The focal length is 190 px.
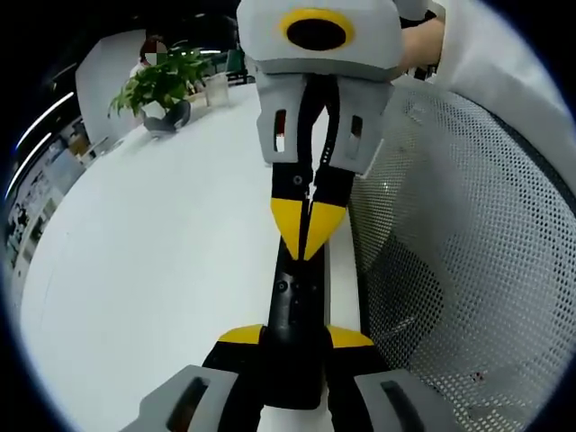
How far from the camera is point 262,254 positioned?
174 millimetres

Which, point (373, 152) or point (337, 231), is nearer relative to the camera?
point (373, 152)

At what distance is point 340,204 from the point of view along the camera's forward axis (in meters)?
0.118

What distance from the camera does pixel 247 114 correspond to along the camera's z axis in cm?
45.6

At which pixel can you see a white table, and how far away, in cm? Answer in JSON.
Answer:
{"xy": [162, 261], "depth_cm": 16.6}

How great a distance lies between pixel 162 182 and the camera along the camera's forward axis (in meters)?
0.260

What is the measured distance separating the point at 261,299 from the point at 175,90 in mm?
654

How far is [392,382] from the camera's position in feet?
0.158

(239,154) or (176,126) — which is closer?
(239,154)

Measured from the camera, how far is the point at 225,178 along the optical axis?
252 mm

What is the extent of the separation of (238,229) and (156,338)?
141mm

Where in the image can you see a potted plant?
(162,85)

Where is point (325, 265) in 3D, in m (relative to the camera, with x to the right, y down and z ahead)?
(0.025, 0.031, 0.165)

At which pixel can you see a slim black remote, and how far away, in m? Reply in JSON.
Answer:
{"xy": [292, 301], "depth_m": 0.135}

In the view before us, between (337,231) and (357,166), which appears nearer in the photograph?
(357,166)

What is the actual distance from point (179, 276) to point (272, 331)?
0.109 m

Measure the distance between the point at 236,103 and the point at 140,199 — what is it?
57.4 cm

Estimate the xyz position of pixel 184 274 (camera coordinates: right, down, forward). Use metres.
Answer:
(-0.110, 0.042, 0.158)

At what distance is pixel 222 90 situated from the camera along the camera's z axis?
0.501 meters

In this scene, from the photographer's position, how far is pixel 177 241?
18.3 centimetres
